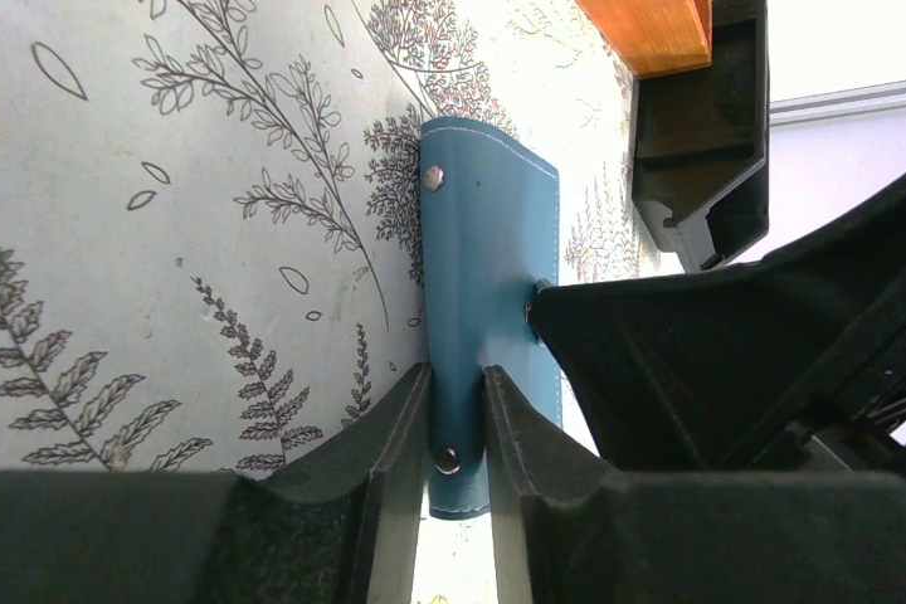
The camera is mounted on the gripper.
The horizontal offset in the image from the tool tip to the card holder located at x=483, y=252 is 8 mm right.
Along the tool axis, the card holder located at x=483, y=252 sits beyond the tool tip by 28 mm.
